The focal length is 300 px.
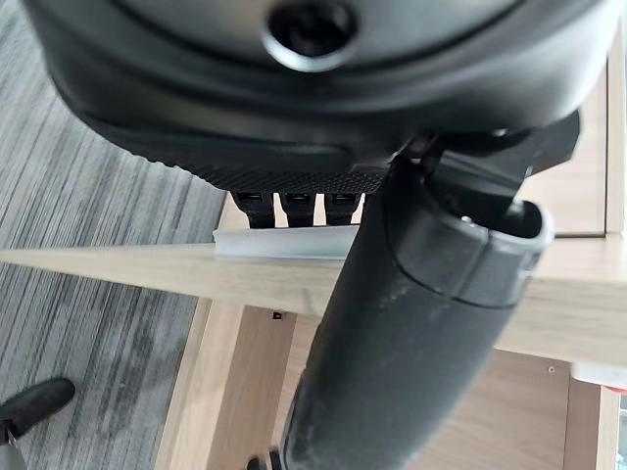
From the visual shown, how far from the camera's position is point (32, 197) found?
564 millimetres

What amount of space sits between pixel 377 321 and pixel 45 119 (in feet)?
2.636

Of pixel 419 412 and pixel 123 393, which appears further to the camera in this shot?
pixel 123 393

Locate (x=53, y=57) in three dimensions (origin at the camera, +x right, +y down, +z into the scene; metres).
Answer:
(-0.043, -0.030, 0.046)

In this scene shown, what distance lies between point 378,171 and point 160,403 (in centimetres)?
90.1

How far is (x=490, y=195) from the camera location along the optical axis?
5.5 cm

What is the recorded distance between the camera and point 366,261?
0.212 ft

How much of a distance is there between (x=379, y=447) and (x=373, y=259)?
0.167 feet

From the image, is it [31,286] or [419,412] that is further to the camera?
[31,286]

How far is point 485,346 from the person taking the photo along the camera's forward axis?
0.208 feet

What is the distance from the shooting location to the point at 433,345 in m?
0.063

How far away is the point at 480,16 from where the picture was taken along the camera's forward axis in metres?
0.037

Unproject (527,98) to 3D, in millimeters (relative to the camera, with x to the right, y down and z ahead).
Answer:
(30, -22, 45)

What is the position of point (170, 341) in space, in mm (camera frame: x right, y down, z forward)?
(-401, 247, 762)

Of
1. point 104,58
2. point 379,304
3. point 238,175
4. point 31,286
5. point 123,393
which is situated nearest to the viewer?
point 104,58

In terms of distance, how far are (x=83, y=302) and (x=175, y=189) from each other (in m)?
0.319

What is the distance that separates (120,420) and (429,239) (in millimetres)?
884

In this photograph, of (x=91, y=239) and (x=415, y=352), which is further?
(x=91, y=239)

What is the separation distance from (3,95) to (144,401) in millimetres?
694

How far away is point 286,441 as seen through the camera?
9.7 cm

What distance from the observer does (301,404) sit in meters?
0.085

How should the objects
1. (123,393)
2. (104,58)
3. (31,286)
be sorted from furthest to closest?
(123,393)
(31,286)
(104,58)

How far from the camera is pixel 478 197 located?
56mm
